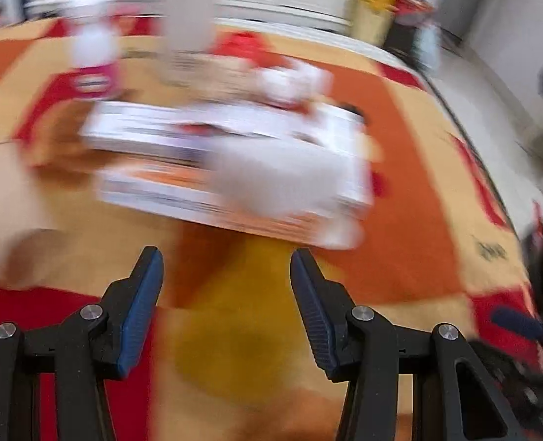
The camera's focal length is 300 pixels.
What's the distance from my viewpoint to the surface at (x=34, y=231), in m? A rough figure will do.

~0.13 m

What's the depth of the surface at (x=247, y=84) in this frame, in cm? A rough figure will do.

~26 cm

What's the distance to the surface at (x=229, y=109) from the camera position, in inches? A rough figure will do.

~9 in

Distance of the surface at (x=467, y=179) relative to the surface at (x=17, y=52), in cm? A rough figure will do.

~63 cm

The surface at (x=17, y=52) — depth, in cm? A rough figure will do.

~26 cm

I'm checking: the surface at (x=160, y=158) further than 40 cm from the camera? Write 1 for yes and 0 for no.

0

